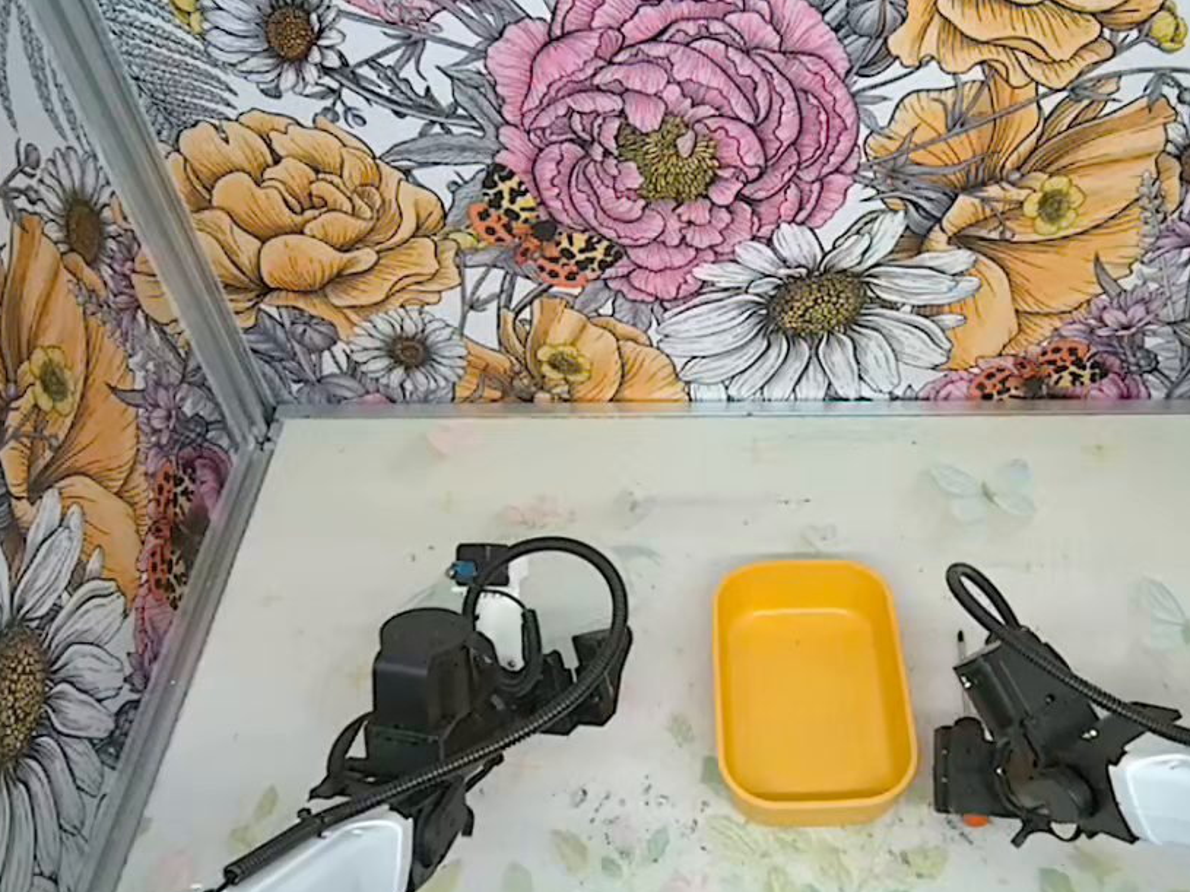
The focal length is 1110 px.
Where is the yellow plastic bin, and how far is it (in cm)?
(814, 711), 99.6 cm
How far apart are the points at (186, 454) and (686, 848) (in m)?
0.664
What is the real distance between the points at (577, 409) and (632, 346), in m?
0.115
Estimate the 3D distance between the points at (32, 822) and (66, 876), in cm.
7.4
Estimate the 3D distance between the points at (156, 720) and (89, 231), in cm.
44.9
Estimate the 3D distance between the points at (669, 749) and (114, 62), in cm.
76.2
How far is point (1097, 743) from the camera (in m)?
0.677
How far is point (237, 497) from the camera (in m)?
1.226
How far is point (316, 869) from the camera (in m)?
0.559
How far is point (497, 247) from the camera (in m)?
1.118
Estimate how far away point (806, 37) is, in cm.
95.8
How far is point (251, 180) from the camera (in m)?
1.056
